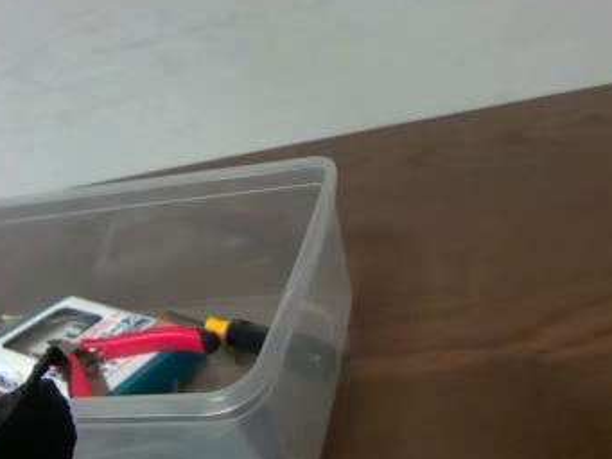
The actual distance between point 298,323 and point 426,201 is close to 24.5 cm.
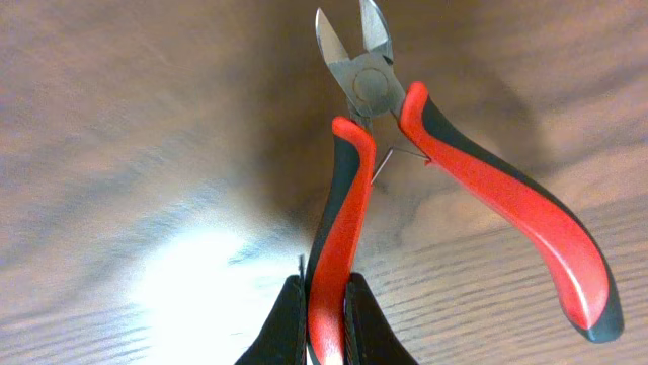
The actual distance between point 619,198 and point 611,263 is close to 2.5 cm.
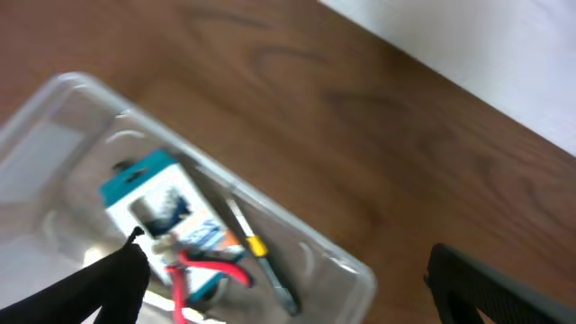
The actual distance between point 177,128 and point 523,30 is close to 36.3 cm.
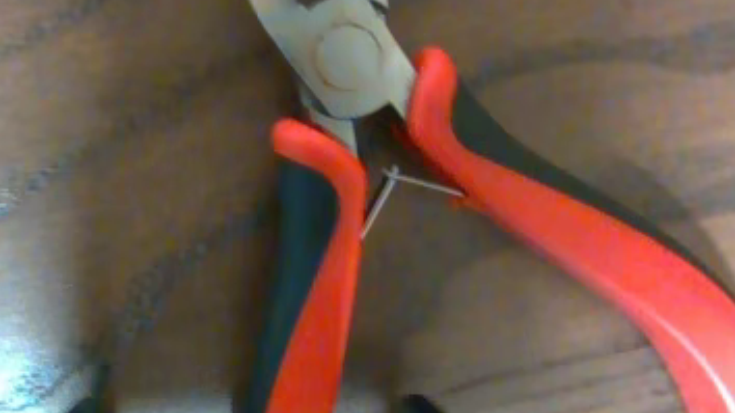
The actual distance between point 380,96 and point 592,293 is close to 4.6 cm.
